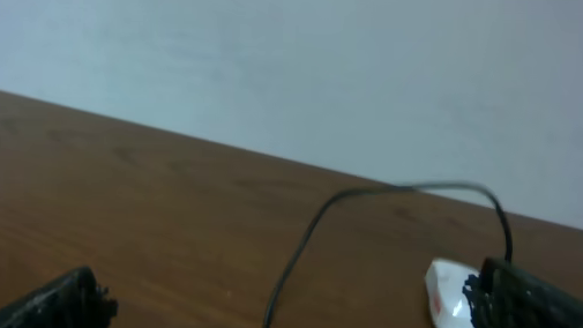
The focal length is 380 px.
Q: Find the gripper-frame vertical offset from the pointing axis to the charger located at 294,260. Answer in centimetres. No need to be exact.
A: The gripper should go 20cm down.
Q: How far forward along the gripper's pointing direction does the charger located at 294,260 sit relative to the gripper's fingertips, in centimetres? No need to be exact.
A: Estimated 25cm.
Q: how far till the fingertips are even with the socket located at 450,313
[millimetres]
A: Still 161mm.
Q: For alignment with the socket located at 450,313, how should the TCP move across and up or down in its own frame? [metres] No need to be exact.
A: Move the gripper 0.14m right and 0.18m down.
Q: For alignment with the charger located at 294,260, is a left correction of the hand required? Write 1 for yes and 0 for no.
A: 0
